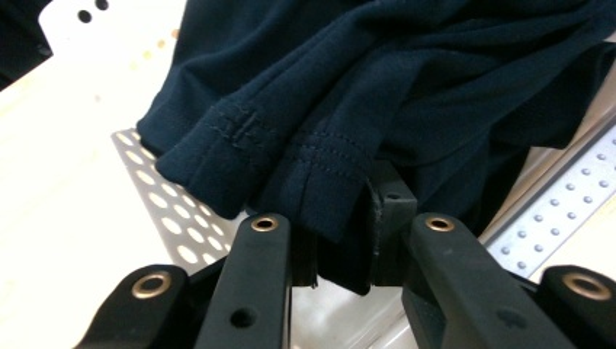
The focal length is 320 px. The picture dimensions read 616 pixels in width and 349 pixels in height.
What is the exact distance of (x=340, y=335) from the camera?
153mm

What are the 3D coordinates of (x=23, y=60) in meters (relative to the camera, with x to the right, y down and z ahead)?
(-1.257, -0.506, 1.386)

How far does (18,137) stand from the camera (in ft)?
0.968

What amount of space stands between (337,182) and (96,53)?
0.269 metres

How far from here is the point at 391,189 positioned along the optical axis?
0.083m

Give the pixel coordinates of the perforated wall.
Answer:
(164,211)

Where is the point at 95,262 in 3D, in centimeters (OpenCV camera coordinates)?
(-14.2, 5.8, 20.8)

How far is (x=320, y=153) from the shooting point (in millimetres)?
84

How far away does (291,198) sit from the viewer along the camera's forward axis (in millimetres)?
84

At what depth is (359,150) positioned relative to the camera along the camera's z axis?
8.5cm

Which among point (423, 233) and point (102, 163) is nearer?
point (423, 233)

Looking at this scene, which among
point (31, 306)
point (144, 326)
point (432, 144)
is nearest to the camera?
point (144, 326)

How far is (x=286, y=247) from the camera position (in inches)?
2.68

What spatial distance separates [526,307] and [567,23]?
8.8cm

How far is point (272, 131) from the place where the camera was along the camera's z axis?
86 millimetres

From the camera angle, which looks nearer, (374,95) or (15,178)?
(374,95)

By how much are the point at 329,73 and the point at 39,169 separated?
0.295m

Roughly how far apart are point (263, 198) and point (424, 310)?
4.9 cm
